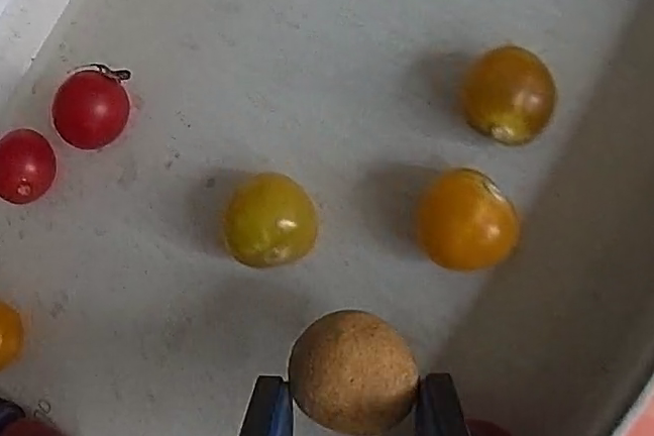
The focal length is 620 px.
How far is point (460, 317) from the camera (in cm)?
13.9
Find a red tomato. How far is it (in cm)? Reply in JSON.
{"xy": [20, 159], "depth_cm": 16.1}
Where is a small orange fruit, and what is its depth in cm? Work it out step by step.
Pixel: (468, 228)
Edges: (430, 185), (498, 262)
Apparent size = sqrt((498 - 430)**2 + (262 - 185)**2) = 103 px
Actual size ~ 2.1 cm
Depth = focal length * actual size / apparent size = 620 * 2.1 / 103 = 12.6 cm
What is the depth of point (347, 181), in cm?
15.0
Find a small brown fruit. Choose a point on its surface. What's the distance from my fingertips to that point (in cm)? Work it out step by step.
Where the fingertips would meet: pixel (356, 412), depth ~ 12.9 cm
Small brown fruit: pixel (351, 369), depth ~ 11.3 cm
Forward = object depth - fingertip depth = 11.3 - 12.9 = -1.6 cm
Right of the fingertips ~ -0.1 cm
Down from the fingertips ~ -1.3 cm
Total distance = sqrt(forward**2 + right**2 + down**2) = sqrt((-1.6)**2 + (-0.1)**2 + (-1.3)**2) = 2.1 cm
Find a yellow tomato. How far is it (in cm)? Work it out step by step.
Pixel: (273, 223)
Edges: (222, 220), (317, 220)
Apparent size = 317 - 222 = 95 px
Actual size ~ 2.1 cm
Depth = focal length * actual size / apparent size = 620 * 2.1 / 95 = 13.7 cm
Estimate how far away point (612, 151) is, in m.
0.134
